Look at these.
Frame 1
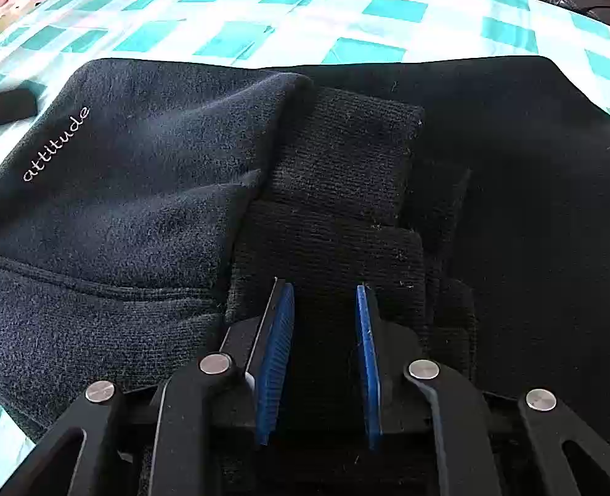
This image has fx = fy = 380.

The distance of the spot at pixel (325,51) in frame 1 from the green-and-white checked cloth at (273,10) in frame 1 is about 0.106 meters.
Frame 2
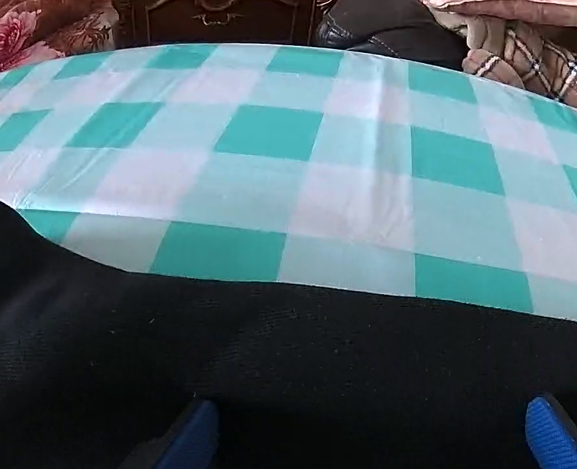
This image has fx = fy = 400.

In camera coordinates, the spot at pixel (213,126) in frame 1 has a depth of 0.164 meters.
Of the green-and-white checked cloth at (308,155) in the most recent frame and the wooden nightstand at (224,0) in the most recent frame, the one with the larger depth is the wooden nightstand.
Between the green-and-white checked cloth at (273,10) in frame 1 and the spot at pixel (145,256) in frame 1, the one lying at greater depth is the green-and-white checked cloth at (273,10) in frame 1.
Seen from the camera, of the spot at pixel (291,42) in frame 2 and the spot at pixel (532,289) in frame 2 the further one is the spot at pixel (291,42) in frame 2.
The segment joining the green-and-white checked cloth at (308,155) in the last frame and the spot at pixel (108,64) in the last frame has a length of 0.254 meters.
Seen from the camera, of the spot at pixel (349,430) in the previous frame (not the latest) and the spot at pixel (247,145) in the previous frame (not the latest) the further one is the spot at pixel (247,145) in the previous frame (not the latest).
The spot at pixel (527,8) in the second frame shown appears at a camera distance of 0.373 meters.
